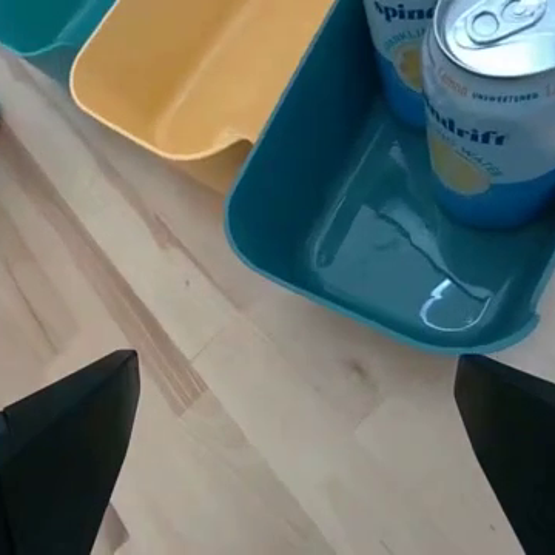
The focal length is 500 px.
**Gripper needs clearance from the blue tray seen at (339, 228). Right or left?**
Left

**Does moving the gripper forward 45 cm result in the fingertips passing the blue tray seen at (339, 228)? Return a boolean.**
True

